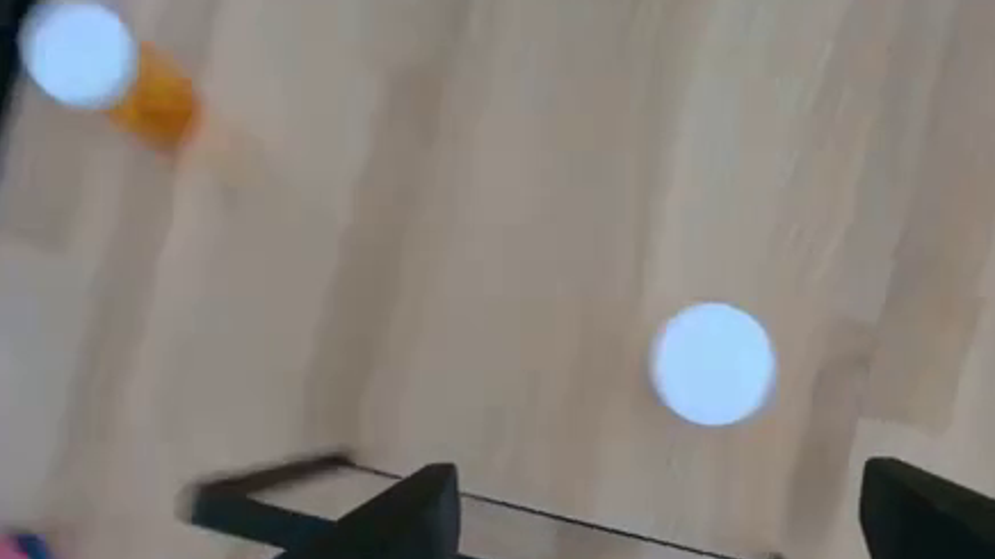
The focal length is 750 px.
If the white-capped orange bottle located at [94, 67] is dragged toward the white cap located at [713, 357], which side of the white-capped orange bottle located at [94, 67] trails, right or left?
left

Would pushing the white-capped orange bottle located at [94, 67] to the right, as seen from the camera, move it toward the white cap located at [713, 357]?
yes

